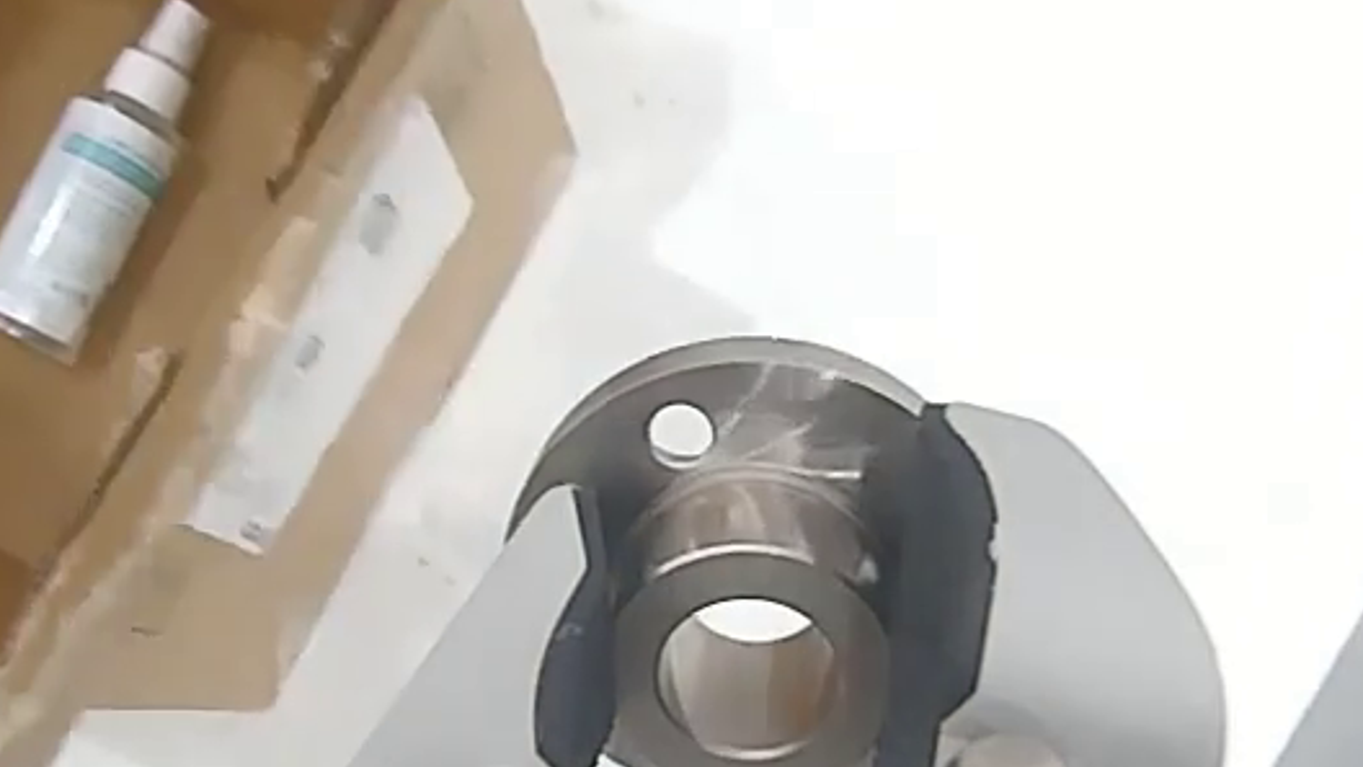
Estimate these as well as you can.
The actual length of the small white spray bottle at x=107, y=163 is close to 140 millimetres.
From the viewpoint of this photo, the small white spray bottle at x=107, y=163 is 441 millimetres away.
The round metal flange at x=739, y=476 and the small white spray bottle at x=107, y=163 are 409 millimetres apart.
